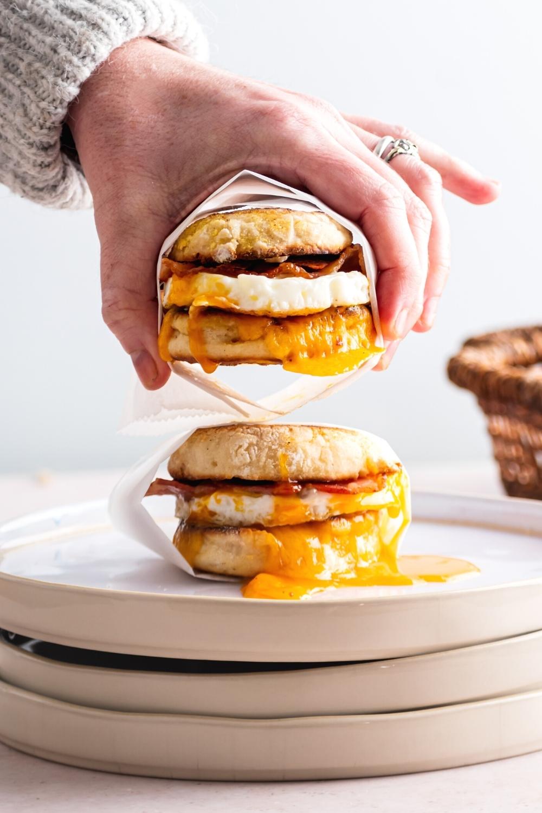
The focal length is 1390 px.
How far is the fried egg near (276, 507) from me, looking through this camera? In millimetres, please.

556 mm

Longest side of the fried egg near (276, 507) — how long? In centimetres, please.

8.8 cm

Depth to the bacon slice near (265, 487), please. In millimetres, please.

559 mm

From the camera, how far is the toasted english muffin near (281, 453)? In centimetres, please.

55.5 cm

